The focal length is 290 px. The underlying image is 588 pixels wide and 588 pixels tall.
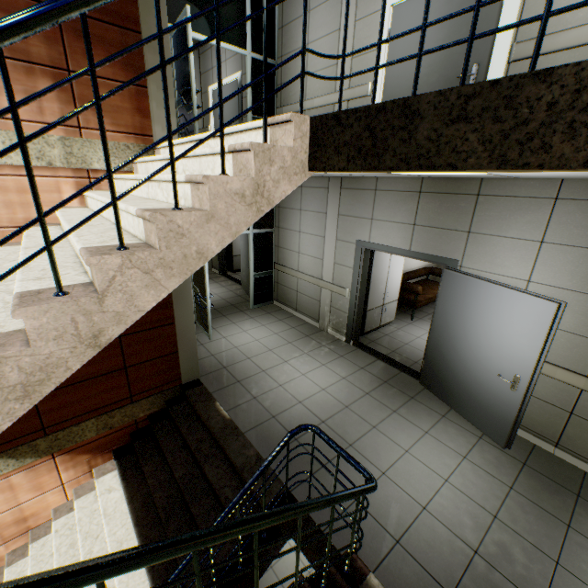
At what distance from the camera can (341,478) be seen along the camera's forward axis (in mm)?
3361

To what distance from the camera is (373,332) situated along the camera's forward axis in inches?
267

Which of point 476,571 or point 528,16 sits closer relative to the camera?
point 476,571

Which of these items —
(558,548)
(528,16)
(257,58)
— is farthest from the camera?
(257,58)

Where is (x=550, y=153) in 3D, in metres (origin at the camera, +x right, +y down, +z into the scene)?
(0.85, -0.46, 0.97)

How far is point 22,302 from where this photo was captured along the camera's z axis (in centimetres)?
121

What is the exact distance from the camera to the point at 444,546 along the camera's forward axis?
2.76m

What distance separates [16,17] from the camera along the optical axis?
38.9 inches

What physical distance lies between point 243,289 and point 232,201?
7648 millimetres

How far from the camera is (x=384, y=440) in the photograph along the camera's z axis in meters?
3.88

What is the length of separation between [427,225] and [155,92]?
4.02 metres

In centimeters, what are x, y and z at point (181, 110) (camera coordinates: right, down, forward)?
(-200, -326, 523)

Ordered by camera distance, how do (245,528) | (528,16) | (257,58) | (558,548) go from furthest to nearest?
(257,58) > (528,16) > (558,548) > (245,528)

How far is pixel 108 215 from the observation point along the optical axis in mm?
2326

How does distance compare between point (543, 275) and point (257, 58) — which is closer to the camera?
point (543, 275)

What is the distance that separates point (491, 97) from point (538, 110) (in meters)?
0.16

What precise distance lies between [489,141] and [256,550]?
207cm

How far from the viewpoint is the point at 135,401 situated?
4387mm

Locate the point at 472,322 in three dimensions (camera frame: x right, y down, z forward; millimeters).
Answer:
(2425, 380, 3990)

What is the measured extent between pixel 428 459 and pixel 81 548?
433 centimetres

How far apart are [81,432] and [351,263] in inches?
199

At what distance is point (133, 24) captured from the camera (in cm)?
316

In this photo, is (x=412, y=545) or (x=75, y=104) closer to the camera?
(x=412, y=545)
